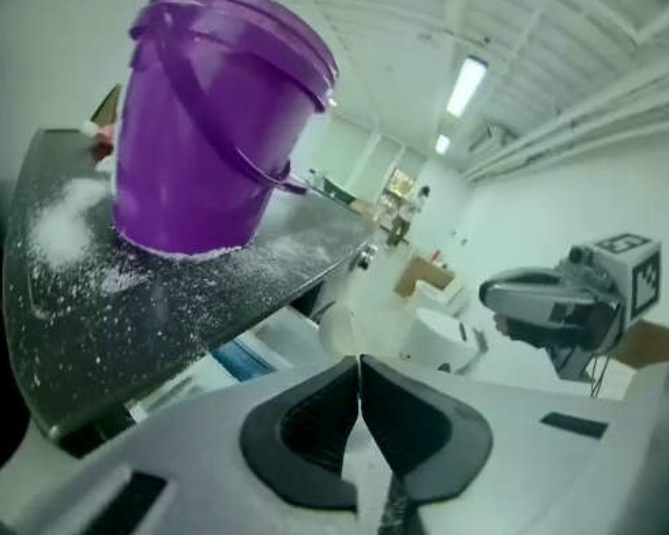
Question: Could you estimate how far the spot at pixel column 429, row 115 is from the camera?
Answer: 2938 mm.

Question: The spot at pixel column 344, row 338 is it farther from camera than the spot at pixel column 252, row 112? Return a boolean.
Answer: True

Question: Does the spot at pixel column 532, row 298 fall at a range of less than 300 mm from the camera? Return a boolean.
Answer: True

